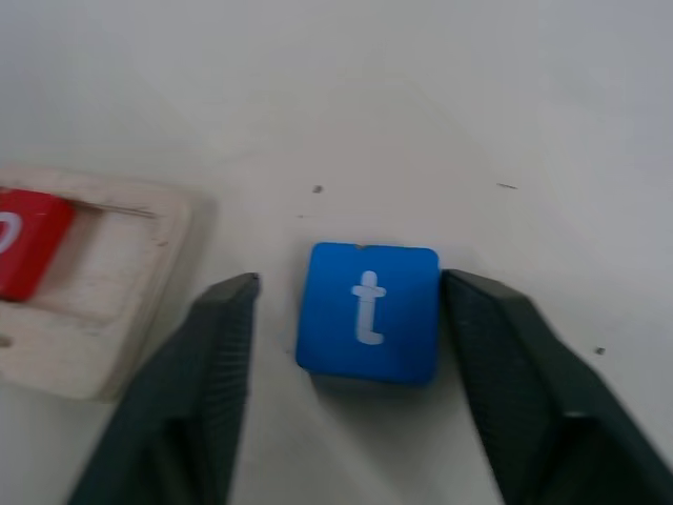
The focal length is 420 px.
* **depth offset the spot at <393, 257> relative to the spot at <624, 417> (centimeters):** 4.5
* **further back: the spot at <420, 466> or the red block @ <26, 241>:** red block @ <26, 241>
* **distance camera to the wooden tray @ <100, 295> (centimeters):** 11.9
